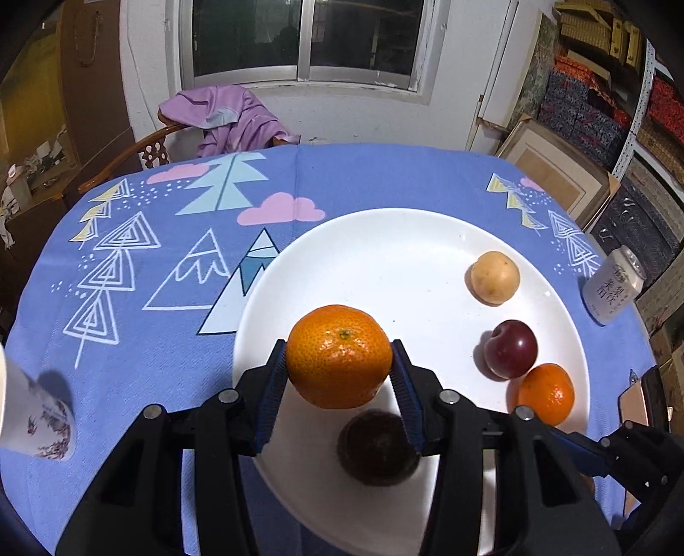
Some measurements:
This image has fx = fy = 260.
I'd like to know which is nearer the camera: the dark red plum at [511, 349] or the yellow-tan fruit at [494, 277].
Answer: the dark red plum
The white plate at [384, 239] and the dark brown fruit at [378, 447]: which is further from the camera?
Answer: the white plate
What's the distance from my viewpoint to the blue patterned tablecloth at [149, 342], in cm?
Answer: 15.6 cm
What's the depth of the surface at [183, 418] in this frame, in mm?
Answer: 69 mm
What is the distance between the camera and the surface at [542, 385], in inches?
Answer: 4.5 in
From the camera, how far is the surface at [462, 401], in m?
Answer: 0.071 m
